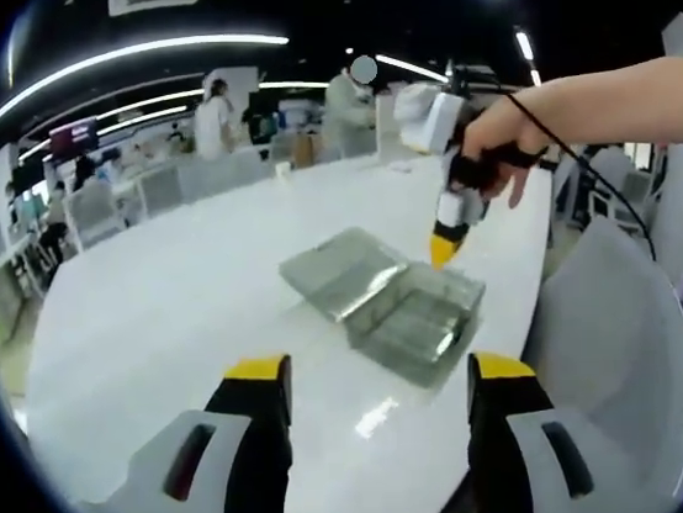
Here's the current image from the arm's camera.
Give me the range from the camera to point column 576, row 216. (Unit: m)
approximately 1.944 m
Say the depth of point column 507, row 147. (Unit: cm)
approximately 19.1 cm
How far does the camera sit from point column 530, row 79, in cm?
approximately 332.1 cm
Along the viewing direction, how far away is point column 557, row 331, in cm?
approximately 25.9 cm
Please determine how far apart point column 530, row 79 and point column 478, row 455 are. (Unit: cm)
approximately 611.5 cm
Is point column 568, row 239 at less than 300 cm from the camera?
yes
